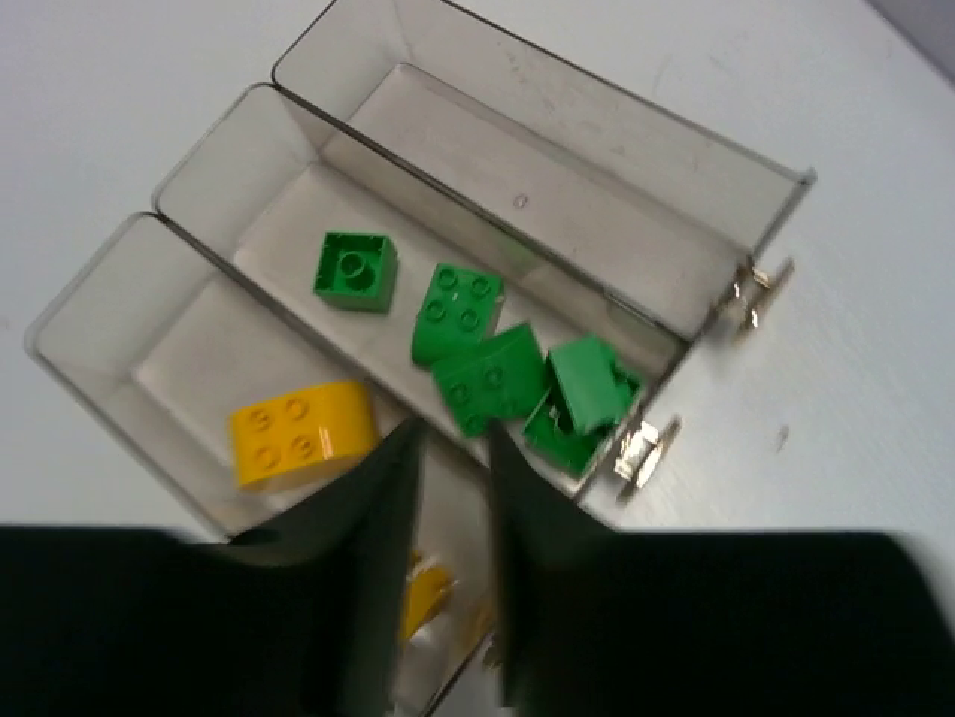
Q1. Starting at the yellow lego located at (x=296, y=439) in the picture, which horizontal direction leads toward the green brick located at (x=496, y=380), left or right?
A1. right

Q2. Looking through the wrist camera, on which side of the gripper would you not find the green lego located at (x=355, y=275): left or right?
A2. right

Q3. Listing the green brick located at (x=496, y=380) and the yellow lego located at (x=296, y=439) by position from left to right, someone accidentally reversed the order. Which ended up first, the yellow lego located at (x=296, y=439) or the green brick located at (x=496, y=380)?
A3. the green brick

